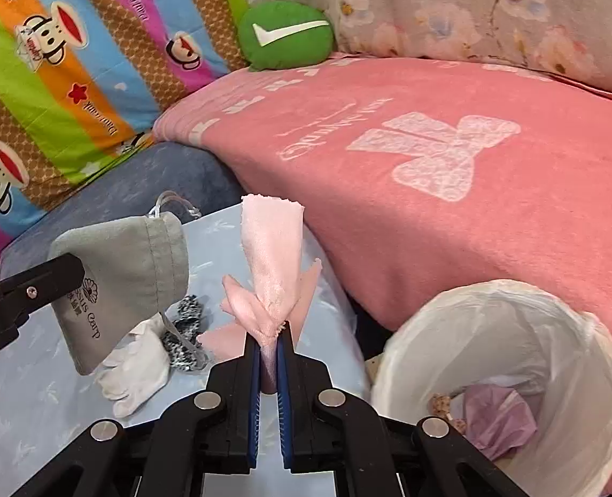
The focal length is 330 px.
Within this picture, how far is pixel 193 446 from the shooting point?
0.193 feet

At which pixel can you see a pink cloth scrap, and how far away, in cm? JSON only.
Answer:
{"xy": [271, 265], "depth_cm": 12.2}

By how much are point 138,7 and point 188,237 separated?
2.784 feet

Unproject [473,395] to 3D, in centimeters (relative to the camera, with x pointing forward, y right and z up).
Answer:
(36.5, 22.5, -18.8)

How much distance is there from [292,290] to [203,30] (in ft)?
3.925

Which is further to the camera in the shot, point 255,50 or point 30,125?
point 255,50

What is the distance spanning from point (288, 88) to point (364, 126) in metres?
0.392

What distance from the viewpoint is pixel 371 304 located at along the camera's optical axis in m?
0.519

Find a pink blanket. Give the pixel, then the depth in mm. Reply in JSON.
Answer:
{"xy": [479, 175], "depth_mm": 384}

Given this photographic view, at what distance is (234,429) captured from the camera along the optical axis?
6.8 centimetres

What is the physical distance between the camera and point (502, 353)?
332 millimetres

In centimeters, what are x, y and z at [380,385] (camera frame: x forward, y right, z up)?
(24.8, 6.2, -11.0)

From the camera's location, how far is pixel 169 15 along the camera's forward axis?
0.830 meters

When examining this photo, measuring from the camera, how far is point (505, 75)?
63.3 centimetres

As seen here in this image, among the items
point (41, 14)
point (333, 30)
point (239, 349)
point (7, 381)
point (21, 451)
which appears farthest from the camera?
point (333, 30)

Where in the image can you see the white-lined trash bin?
(587, 378)

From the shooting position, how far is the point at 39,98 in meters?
0.649

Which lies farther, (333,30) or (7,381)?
(333,30)

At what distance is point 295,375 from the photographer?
0.088 m

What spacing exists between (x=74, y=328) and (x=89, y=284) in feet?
0.082
